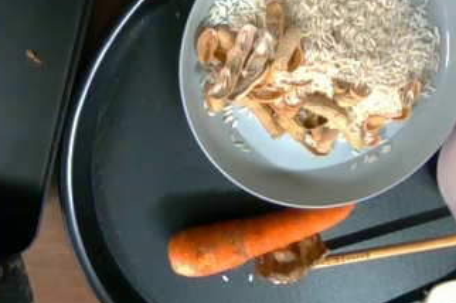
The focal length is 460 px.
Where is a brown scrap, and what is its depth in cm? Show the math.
Pixel: (291, 262)
Endpoints: (261, 275), (328, 248)
Apparent size = √((328 - 261)² + (275 - 248)²) = 72 px
Actual size ≈ 5.0 cm
Distance from the camera = focal length · actual size / apparent size = 460 · 5.0 / 72 = 31.9 cm
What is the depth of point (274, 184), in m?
0.31
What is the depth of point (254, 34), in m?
0.27
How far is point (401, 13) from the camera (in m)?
0.29
